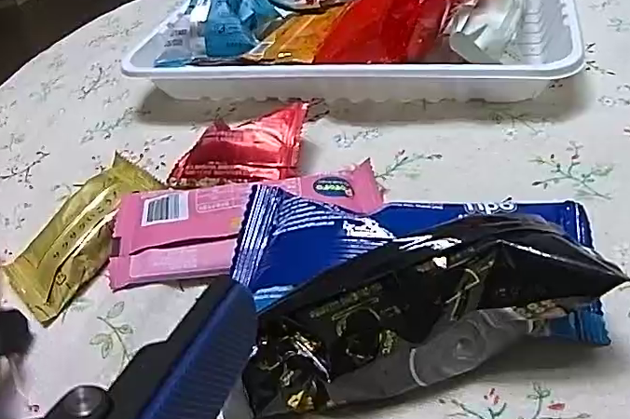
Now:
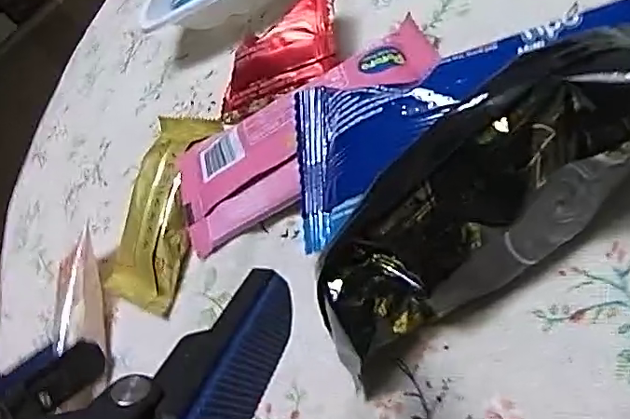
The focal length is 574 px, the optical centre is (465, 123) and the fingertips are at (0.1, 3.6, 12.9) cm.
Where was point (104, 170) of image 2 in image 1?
[33, 176]
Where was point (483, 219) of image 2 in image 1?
[398, 332]
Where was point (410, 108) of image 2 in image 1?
[356, 230]
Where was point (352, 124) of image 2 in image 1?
[301, 227]
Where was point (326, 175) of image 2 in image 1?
[260, 262]
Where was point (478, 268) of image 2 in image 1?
[378, 373]
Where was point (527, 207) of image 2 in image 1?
[436, 334]
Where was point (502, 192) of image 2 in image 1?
[416, 320]
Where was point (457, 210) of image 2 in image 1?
[377, 319]
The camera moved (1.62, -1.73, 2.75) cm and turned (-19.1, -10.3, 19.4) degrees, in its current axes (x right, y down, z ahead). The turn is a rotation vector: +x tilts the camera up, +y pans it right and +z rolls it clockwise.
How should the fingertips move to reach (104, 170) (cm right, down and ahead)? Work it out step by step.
Same point in image 1: (33, 176)
Lens distortion: too large to triangulate
Depth ≈ 27.4 cm
Right of the camera ≈ -20.1 cm
Down from the camera ≈ 2.6 cm
From the fingertips = (right, down, depth) - fingertips = (-20.1, 2.6, 27.4) - (0.1, 3.6, 12.9) = (-20.2, -1.0, 14.5) cm
Would closing now pinch that exact spot? no
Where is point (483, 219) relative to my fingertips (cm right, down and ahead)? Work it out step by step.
Same point in image 1: (398, 332)
Lens distortion: too large to triangulate
Depth ≈ 13.2 cm
Right of the camera = (x - centre x) * depth / focal length = (483 - 465) * 13.2 / 574 = 0.4 cm
Down from the camera = (y - centre y) * depth / focal length = (219 - 123) * 13.2 / 574 = 2.2 cm
From the fingertips = (right, down, depth) - fingertips = (0.4, 2.2, 13.2) - (0.1, 3.6, 12.9) = (0.3, -1.4, 0.3) cm
Would closing now pinch that exact spot? maybe
